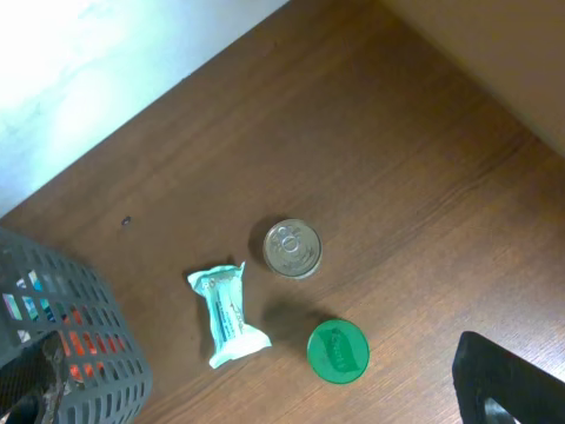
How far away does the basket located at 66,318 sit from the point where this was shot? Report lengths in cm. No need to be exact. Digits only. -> 35
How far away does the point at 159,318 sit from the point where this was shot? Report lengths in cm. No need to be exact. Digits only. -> 52
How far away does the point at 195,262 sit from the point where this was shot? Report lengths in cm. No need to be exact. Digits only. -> 54
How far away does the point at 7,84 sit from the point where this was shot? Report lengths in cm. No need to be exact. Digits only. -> 44
